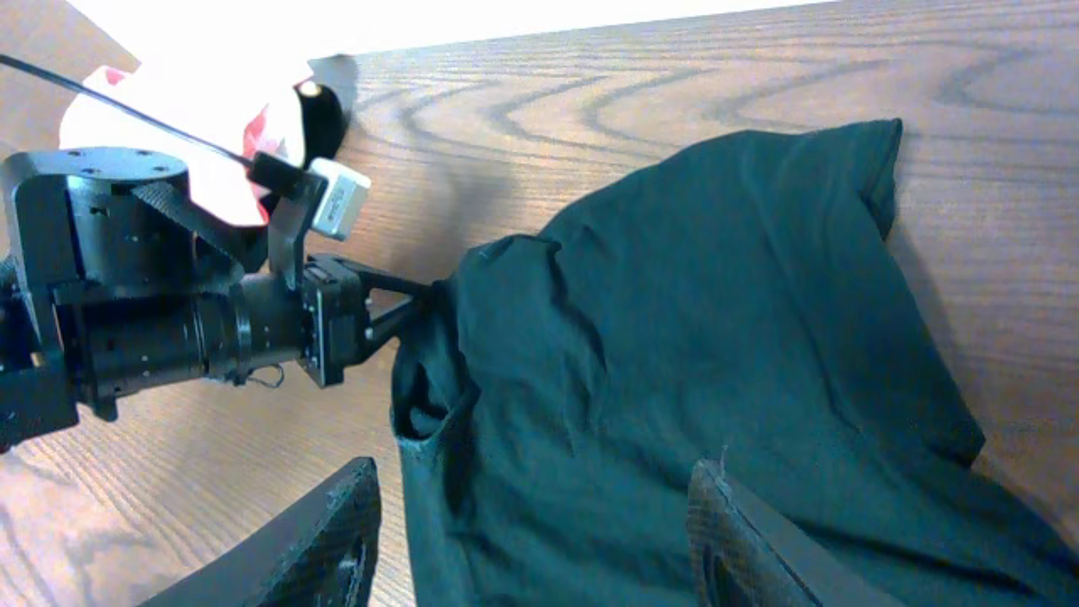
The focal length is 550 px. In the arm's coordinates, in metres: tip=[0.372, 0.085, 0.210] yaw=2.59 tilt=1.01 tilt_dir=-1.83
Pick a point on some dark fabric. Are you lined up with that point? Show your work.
Dark fabric: at (646, 339)
Spot straight below the gripper: (718, 572)
Error right in the image ≈ -0.022 m
Error up in the image ≈ 0.127 m
Image right, in the arm's axes = (cos(yaw), sin(yaw)) = (cos(2.59), sin(2.59)) = (-0.852, 0.524)
Image up, in the arm's axes = (-sin(yaw), cos(yaw)) = (-0.524, -0.852)
Move = error right × image right + error up × image up = -0.022 × (-0.852, 0.524) + 0.127 × (-0.524, -0.852) = (-0.048, -0.120) m
New position = tip + move = (0.372, 0.085) + (-0.048, -0.120) = (0.324, -0.035) m
Length of the move = √((-0.048)² + (-0.120)²) = 0.129 m
Lined up (within 0.02 m)? 0.129 ≥ 0.02, so no
